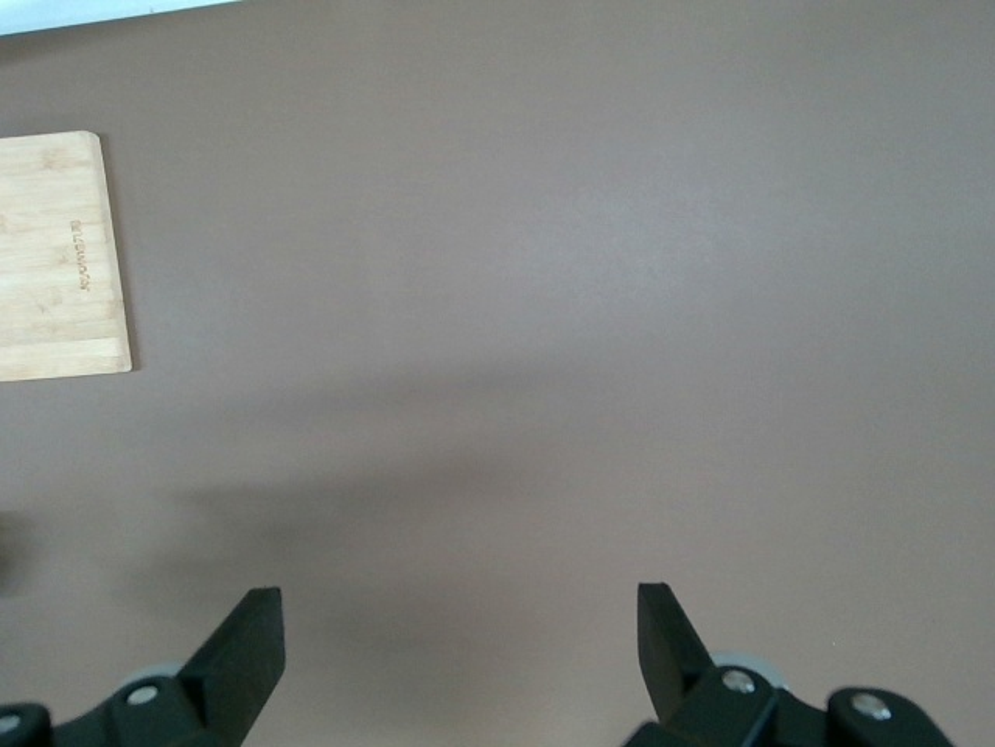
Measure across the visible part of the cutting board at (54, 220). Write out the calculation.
Actual span ≈ 24.2 cm
Edges: (48, 134), (65, 376)
Span in the image = √((65 − 48)² + (376 − 134)²) = 243 px
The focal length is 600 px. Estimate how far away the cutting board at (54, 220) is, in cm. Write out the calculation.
Distance from the camera = focal length × actual span / span in the image = 600 × 24.2 / 243 = 59.8 cm
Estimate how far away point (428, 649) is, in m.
0.64
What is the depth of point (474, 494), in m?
0.62
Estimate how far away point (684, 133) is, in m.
0.57
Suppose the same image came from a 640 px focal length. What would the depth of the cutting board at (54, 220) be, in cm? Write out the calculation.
Distance from the camera = focal length × actual span / span in the image = 640 × 24.2 / 243 = 63.7 cm
